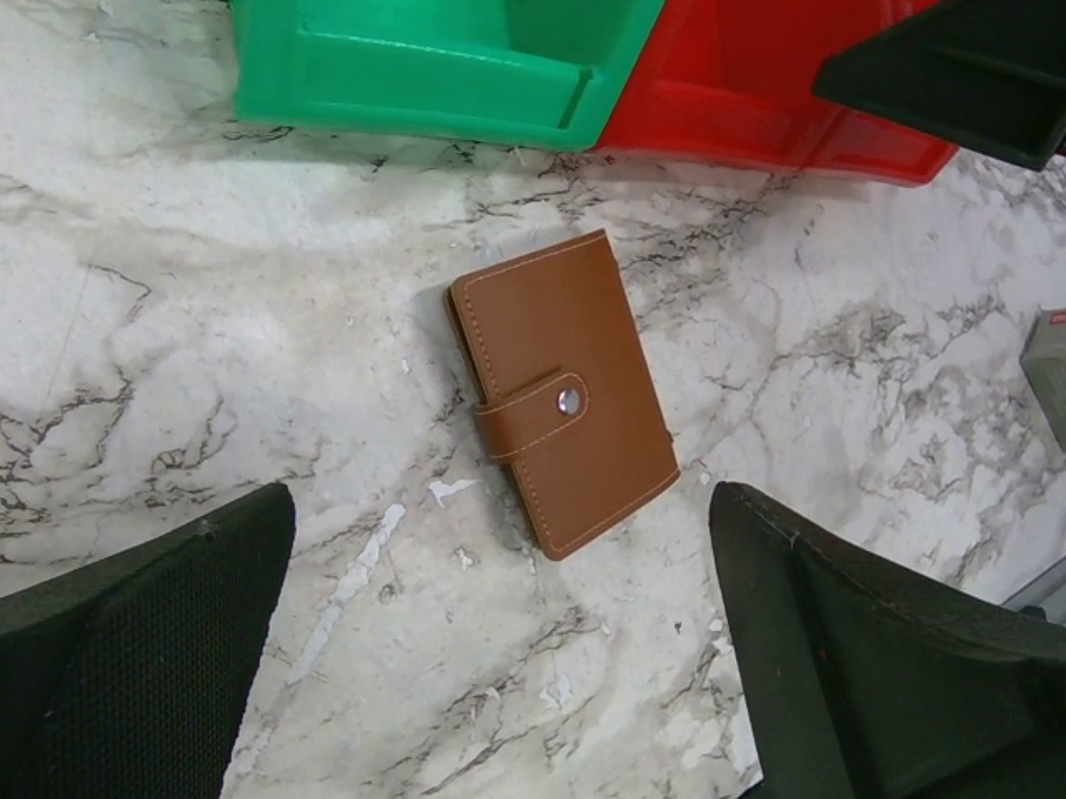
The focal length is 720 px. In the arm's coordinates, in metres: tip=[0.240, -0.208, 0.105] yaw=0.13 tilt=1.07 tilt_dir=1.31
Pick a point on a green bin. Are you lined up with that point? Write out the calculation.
Green bin: at (487, 70)
Spot straight below the gripper: (334, 484)
Gap right in the image ≈ 0.022 m
Gap up in the image ≈ 0.119 m
Image right, in the arm's axes = (cos(yaw), sin(yaw)) = (cos(0.13), sin(0.13)) = (0.992, 0.130)
Image up, in the arm's axes = (-sin(yaw), cos(yaw)) = (-0.130, 0.992)
Move = gap right * image right + gap up * image up = 0.022 * (0.992, 0.130) + 0.119 * (-0.130, 0.992) = (0.006, 0.121) m
Target = tip + move = (0.240, -0.208) + (0.006, 0.121) = (0.246, -0.087) m
Length of the move = sqrt(0.006^2 + 0.121^2) = 0.121 m
Lined up (within 0.02 m)? 0.121 >= 0.02, so no
